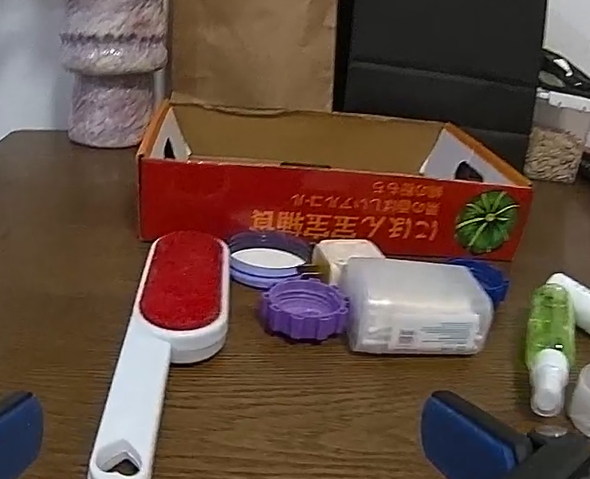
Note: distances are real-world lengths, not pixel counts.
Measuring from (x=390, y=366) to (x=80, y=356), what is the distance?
0.18 m

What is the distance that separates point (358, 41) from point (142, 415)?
0.55m

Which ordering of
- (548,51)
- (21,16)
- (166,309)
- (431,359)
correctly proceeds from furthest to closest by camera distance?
1. (548,51)
2. (21,16)
3. (431,359)
4. (166,309)

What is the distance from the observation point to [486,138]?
733 millimetres

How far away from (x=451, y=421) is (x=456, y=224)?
37.9 cm

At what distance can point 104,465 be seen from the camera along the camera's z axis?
227mm

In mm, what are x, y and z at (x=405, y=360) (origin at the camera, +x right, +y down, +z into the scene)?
(68, 73, 354)

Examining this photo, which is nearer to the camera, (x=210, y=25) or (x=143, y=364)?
(x=143, y=364)

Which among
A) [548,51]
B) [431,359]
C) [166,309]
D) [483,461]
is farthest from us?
[548,51]

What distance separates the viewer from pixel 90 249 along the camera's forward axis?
0.45 meters

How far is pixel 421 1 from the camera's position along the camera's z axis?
2.184ft

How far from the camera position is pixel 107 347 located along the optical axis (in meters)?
0.33

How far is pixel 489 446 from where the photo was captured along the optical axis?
10.8 centimetres

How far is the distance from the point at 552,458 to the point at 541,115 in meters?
0.75

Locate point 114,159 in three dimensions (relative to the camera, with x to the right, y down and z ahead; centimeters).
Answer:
(-20.5, -9.3, 65.5)

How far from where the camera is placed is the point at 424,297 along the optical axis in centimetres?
35.2

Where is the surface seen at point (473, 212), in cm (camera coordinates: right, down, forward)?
(14.9, -2.3, 48.3)

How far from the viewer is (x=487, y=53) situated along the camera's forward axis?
2.271 ft

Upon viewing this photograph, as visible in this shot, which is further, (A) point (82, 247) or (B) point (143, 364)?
(A) point (82, 247)

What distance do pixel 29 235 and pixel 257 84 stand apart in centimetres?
36.8

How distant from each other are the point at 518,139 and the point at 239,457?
61.5 cm

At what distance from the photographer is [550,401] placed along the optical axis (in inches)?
11.91

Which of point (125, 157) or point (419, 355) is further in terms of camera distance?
point (125, 157)
